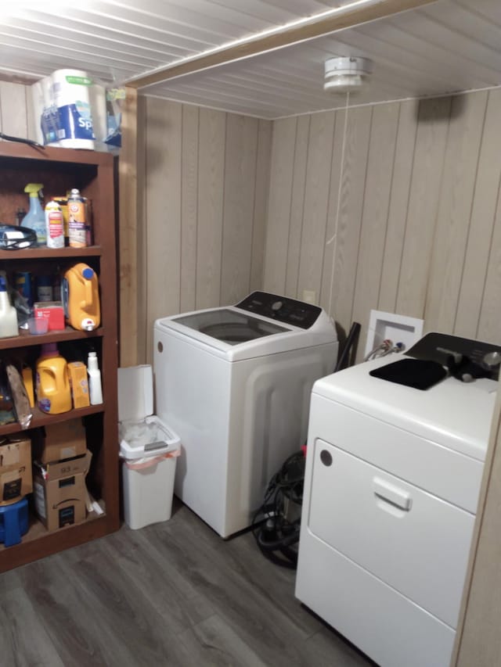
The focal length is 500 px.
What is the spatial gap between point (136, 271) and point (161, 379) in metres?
0.55

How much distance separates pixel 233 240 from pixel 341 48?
4.44 feet

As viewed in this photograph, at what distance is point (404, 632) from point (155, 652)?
2.71 feet

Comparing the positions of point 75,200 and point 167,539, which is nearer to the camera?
point 75,200

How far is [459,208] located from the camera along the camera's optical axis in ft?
6.66

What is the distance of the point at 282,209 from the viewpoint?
2.80m

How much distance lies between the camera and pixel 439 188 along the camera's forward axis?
2.08 metres

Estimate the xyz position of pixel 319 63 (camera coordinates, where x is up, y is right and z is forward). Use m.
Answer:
(0.91, 0.23, 1.70)

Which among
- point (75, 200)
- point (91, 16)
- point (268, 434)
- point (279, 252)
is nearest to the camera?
point (91, 16)

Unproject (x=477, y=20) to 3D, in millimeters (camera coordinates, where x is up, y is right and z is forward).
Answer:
(799, 580, 1287)

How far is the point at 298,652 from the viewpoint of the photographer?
1.74 meters

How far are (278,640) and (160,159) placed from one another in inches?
81.9

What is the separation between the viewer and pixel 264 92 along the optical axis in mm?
2168

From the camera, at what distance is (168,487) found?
2346 mm

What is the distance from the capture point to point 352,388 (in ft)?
5.36

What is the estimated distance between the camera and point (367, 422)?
1.54 metres

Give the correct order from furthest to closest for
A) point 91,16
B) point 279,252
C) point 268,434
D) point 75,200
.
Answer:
1. point 279,252
2. point 268,434
3. point 75,200
4. point 91,16

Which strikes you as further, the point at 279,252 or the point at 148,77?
the point at 279,252

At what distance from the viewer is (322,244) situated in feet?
8.52

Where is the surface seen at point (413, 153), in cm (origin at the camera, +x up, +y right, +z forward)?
(77, 70, 215)

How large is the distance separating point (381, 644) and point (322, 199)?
193cm

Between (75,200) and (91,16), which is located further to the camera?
(75,200)

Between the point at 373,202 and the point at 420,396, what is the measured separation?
1.11 meters
